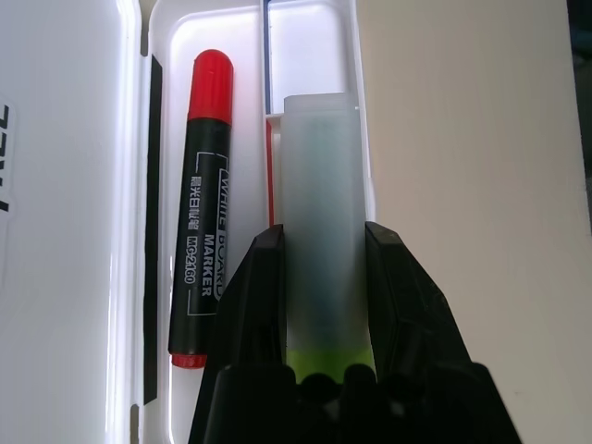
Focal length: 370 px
Compared with the spot at pixel x=105, y=419, the spot at pixel x=166, y=192 is farther from the lens by 26 mm.
Seen from the camera, the spot at pixel x=276, y=214 lies at a depth of 143 mm.
Weighing the spot at pixel x=23, y=276 against the spot at pixel x=529, y=163 for camera distance, the nearer is the spot at pixel x=23, y=276.
In camera coordinates, the spot at pixel x=512, y=25 has a depth of 154 mm.
The Euclidean distance from the spot at pixel x=551, y=198 to the spot at pixel x=512, y=25 measures 76 mm.
From the lens, the spot at pixel x=551, y=198 is about 139 mm away.
